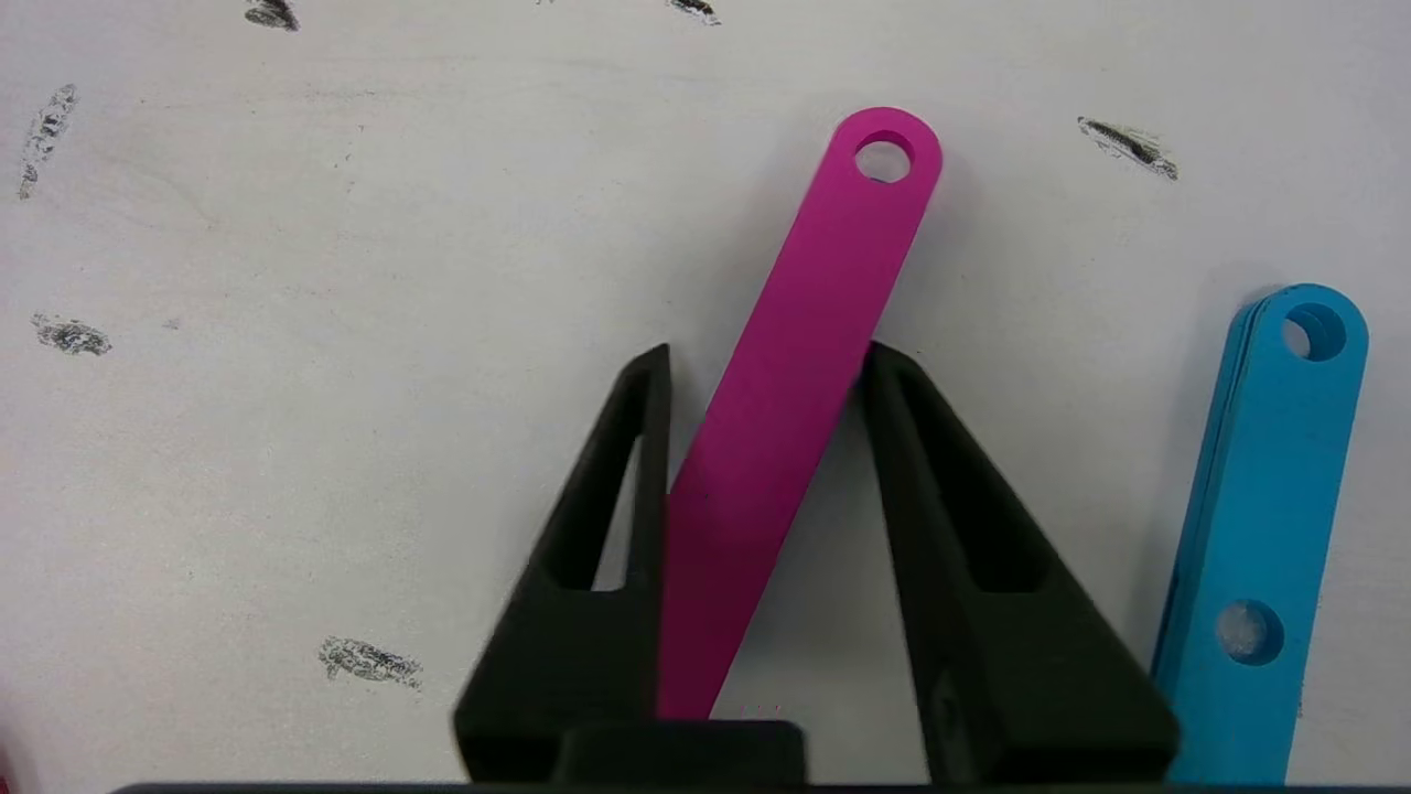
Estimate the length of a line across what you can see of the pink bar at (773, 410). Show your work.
True size ~ 2.0 cm
Opposite edges: (718, 387), (830, 435)
Size in the image = sqrt((830 - 718)**2 + (435 - 387)**2) = 122 px
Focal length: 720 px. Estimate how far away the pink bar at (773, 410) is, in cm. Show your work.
Depth = focal length * true size / size in the image = 720 * 2.0 / 122 = 11.8 cm
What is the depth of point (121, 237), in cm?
13.6
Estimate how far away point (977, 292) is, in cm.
12.9
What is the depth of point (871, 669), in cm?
11.8
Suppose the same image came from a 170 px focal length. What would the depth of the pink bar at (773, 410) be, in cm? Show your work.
Depth = focal length * true size / size in the image = 170 * 2.0 / 122 = 2.8 cm
